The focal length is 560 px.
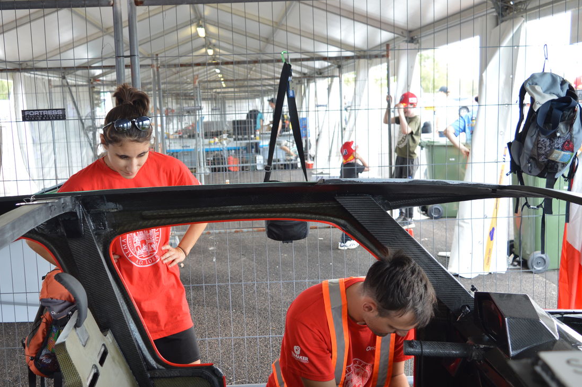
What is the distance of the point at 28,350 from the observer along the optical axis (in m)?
2.31

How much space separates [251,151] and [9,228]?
24.6ft

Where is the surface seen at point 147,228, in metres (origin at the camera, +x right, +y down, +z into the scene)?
(-0.51, 0.12, 1.93)

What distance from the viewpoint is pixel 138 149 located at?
8.24 ft

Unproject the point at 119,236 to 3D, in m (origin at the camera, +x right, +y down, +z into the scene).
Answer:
(-0.63, 0.16, 2.00)

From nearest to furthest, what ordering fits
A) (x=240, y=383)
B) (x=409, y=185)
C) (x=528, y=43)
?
(x=409, y=185) → (x=240, y=383) → (x=528, y=43)

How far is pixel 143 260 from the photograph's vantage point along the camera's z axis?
2452 millimetres

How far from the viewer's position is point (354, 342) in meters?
2.22

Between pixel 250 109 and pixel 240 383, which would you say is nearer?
pixel 240 383

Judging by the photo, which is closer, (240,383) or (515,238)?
(240,383)

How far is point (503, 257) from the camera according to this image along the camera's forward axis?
5.97 meters

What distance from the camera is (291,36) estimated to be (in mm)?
11047

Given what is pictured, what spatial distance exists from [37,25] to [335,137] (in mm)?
6534

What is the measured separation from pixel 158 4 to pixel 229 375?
8.83ft

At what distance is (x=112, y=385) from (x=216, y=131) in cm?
710

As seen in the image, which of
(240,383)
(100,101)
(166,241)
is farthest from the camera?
(100,101)

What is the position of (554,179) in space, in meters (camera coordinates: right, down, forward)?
(1.86, -0.10, 4.07)

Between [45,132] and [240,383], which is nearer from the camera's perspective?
[240,383]

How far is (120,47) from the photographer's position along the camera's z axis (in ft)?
12.4

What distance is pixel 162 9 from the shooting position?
7.86m

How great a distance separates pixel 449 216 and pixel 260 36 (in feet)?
17.3

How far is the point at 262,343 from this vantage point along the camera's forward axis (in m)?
4.57

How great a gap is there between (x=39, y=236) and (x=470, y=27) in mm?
6550
